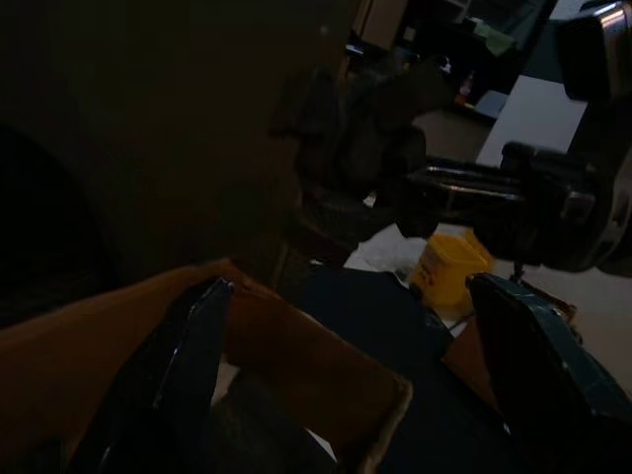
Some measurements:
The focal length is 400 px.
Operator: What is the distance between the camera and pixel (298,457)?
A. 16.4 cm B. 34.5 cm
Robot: B
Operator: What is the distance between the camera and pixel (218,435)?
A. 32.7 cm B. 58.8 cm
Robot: A
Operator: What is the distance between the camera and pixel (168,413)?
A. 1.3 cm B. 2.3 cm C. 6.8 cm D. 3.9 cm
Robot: C
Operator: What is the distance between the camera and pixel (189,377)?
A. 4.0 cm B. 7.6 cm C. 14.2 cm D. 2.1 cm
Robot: B
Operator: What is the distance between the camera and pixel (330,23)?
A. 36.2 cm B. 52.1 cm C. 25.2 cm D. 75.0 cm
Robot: B
